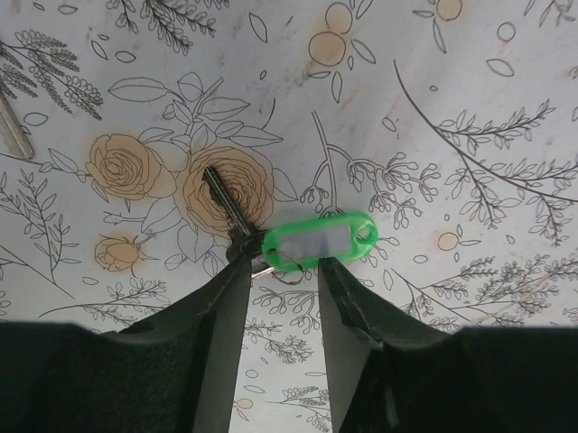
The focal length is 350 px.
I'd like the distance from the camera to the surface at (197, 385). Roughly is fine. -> 0.07 m or so.
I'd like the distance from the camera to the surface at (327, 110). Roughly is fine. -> 0.13 m or so.
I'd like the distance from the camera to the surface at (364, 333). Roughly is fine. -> 0.07 m or so.
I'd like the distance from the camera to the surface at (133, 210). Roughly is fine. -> 0.14 m or so.
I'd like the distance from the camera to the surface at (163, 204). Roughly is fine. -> 0.14 m or so.
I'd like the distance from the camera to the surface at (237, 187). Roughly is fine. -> 0.14 m or so.
